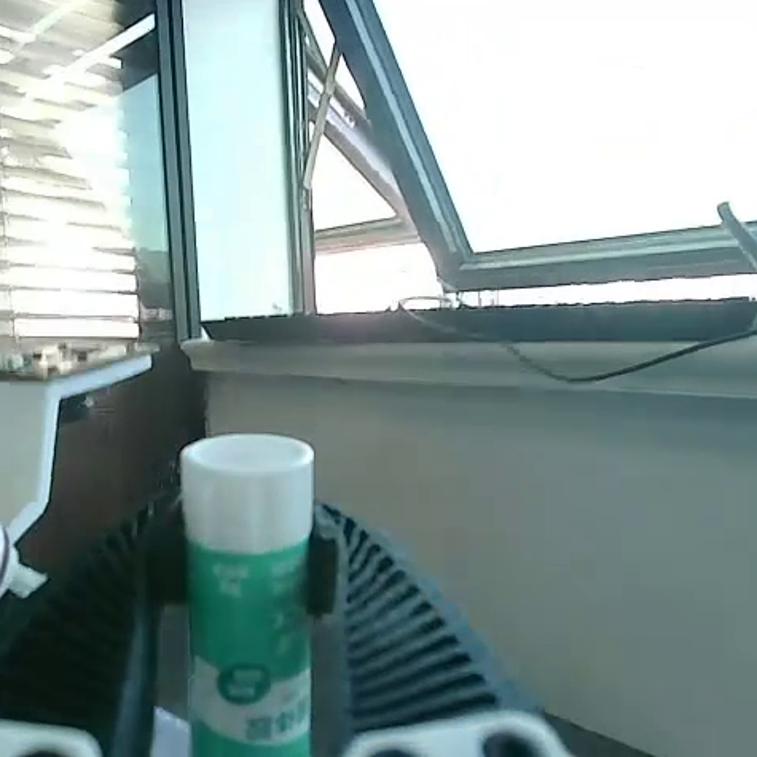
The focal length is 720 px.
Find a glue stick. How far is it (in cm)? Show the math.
Position in the image: (244, 592)
Endpoints: (188, 595), (306, 595)
Size in pixels = 306 - 188 = 118 px
Actual size ≈ 1.9 cm
Depth = focal length · actual size / size in pixels = 720 · 1.9 / 118 = 11.6 cm
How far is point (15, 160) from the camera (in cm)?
71.5
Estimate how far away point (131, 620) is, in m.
0.096
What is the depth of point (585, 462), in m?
0.487
